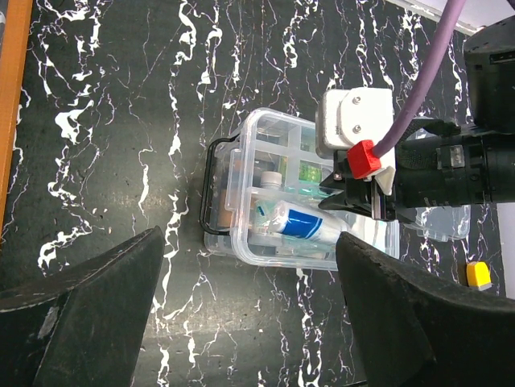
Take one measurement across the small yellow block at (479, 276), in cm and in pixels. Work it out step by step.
True span ≈ 4.5 cm
Edges: (467, 276), (489, 276)
Span in pixels = 489 − 467 = 22 px
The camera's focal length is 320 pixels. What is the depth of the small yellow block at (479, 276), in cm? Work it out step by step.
Distance from the camera = focal length × true span / span in pixels = 320 × 4.5 / 22 = 65.5 cm
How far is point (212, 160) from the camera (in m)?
0.42
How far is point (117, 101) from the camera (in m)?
0.39
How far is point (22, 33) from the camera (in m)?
0.34
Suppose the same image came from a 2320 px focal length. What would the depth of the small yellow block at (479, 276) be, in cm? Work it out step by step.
Distance from the camera = focal length × true span / span in pixels = 2320 × 4.5 / 22 = 474.5 cm
